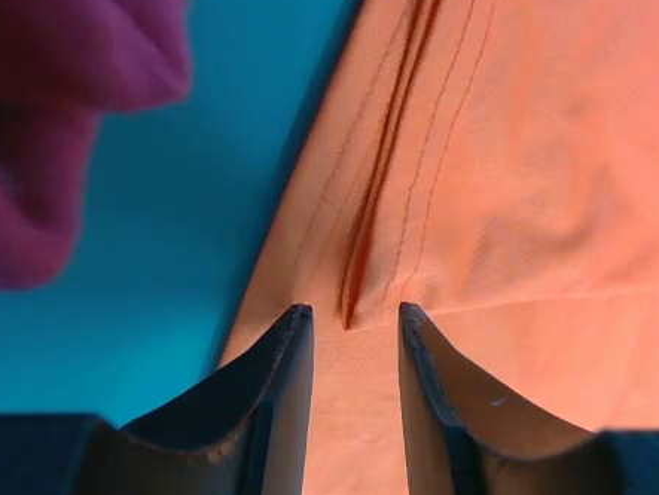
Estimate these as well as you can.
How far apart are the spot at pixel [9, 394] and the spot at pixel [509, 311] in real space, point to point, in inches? From the spot at pixel [9, 394] to the spot at pixel [509, 311] it is 5.9 inches.
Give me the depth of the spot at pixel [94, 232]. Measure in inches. From the lens, the spot at pixel [94, 232] is about 4.8 inches away.
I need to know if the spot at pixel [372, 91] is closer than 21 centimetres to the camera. Yes
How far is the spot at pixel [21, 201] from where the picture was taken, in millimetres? In camera coordinates, the spot at pixel [21, 201] has a depth of 108 millimetres.
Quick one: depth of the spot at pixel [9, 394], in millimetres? Measured from the camera, the spot at pixel [9, 394] is 136 millimetres away.
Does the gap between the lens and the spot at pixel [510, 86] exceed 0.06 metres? Yes
